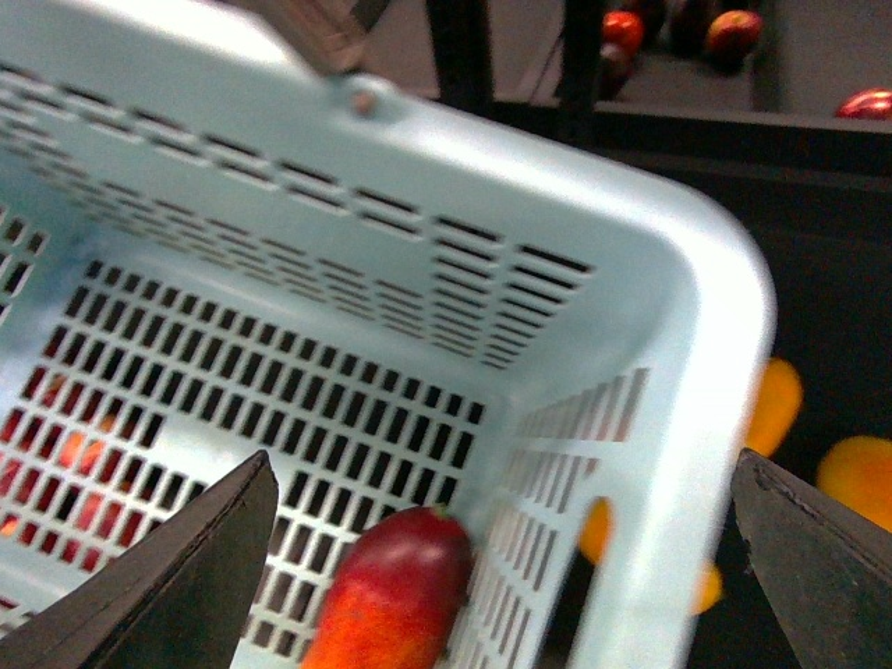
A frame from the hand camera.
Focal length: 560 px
### From the jaws, how far left or right is the basket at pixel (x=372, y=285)?
Left: 1.8 inches.

### Is the basket still farther away than 4 inches along the line the tool tip is pointing? Write 1 for yes and 0 for no.
1

